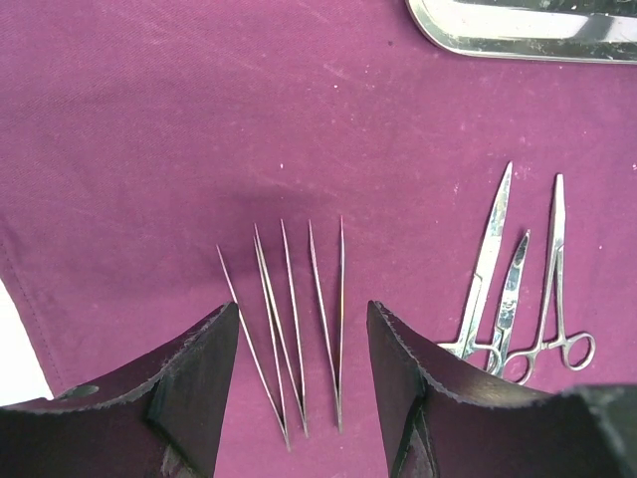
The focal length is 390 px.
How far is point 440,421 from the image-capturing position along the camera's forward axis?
0.206ft

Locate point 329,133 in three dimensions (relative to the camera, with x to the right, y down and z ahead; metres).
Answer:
(0.002, -0.049, 0.177)

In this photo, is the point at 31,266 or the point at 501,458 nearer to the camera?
the point at 501,458

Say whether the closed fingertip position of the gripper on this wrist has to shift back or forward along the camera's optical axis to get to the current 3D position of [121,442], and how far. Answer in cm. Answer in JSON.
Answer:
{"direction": "back", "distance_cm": 8.9}

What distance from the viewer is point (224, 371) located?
123 millimetres

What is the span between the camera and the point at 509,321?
0.233 metres

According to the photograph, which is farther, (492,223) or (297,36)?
(492,223)

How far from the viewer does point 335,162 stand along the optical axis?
181 mm

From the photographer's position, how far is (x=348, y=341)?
0.216 metres

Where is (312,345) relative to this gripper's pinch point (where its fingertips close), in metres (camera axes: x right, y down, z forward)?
(0.001, 0.031, 0.062)

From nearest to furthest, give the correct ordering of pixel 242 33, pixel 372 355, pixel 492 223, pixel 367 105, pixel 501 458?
pixel 501 458 < pixel 372 355 < pixel 242 33 < pixel 367 105 < pixel 492 223

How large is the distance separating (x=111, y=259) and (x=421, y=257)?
5.97 inches

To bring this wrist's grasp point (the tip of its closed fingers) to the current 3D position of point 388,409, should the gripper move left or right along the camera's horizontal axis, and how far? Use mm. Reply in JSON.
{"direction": "right", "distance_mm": 26}

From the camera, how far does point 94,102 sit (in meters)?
0.153

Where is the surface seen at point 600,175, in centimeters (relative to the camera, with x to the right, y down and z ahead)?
(15.5, -3.7, 21.5)

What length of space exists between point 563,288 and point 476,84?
0.138m

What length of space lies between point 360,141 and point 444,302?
0.339ft

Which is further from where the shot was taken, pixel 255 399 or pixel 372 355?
pixel 255 399

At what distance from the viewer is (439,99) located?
0.599 feet

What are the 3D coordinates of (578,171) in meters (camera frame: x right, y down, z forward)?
(0.140, -0.039, 0.211)

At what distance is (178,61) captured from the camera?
0.508 feet

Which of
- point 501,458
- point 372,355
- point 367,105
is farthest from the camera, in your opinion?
point 367,105

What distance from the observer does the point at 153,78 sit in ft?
0.508

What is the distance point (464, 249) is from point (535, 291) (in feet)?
0.201

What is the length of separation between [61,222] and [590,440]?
0.627ft

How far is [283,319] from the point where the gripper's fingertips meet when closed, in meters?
0.058

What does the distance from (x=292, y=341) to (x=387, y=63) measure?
14.4 centimetres
